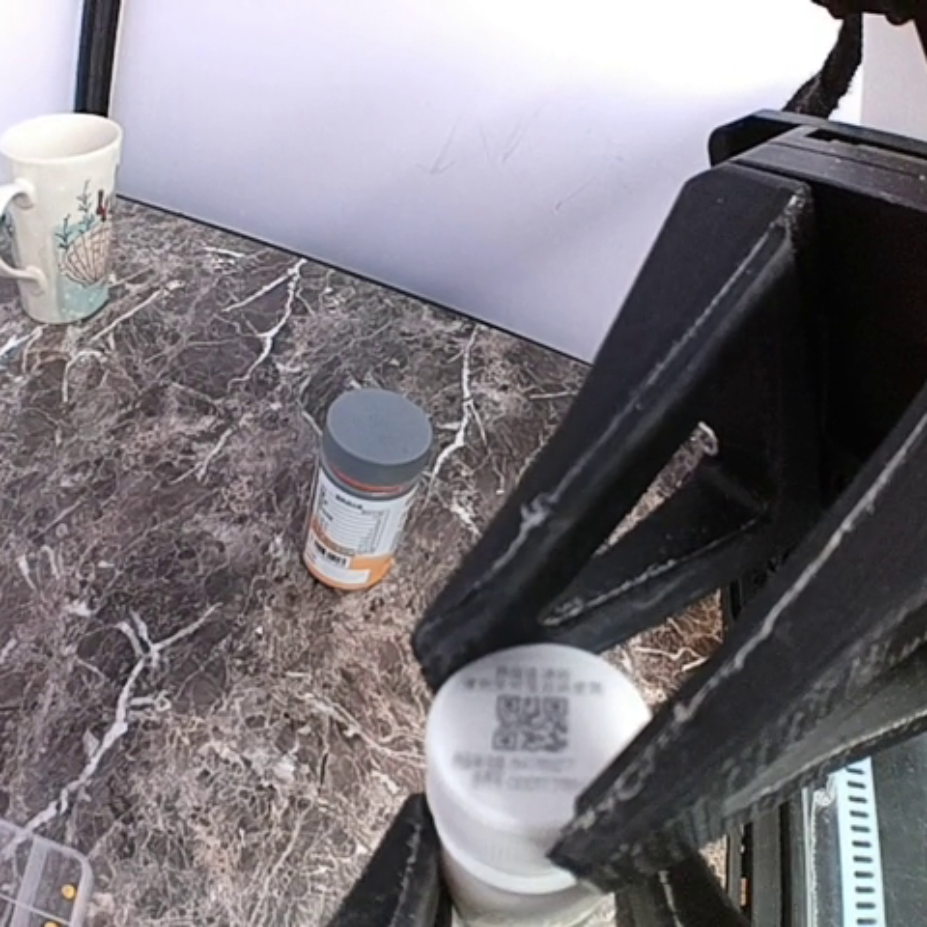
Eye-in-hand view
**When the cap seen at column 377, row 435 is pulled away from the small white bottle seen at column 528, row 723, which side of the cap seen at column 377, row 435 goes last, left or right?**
right

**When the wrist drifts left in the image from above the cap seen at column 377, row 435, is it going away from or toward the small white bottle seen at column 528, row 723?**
away from

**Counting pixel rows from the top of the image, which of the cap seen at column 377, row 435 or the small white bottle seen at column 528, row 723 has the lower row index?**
the cap

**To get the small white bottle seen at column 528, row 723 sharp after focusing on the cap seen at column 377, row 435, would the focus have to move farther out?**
no

